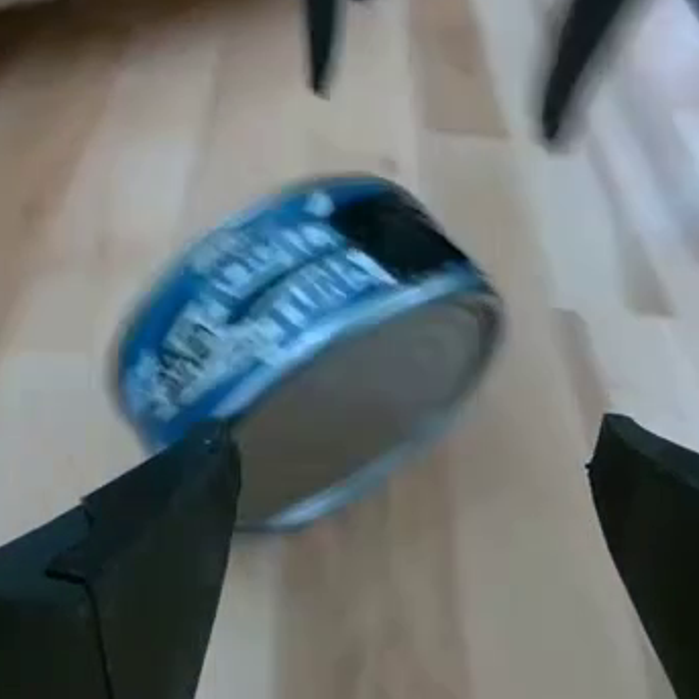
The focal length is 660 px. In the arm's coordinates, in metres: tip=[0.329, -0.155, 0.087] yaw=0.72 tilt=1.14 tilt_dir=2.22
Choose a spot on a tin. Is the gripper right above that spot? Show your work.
Tin: pixel (304, 343)
Going straight down, the gripper lands at: (350, 623)
Error right in the picture ~ -0.020 m
Error up in the picture ~ 0.014 m
Picture right, in the arm's axes = (cos(yaw), sin(yaw)) = (cos(0.72), sin(0.72)) = (0.752, 0.659)
Picture up, in the arm's axes = (-sin(yaw), cos(yaw)) = (-0.659, 0.752)
Move = error right * picture right + error up * picture up = -0.020 * (0.752, 0.659) + 0.014 * (-0.659, 0.752) = (-0.024, -0.003) m
New position = tip + move = (0.329, -0.155) + (-0.024, -0.003) = (0.305, -0.158) m
Length of the move = sqrt((-0.024)**2 + (-0.003)**2) = 0.024 m
Lined up (within 0.02 m)? 0.024 >= 0.02, so no
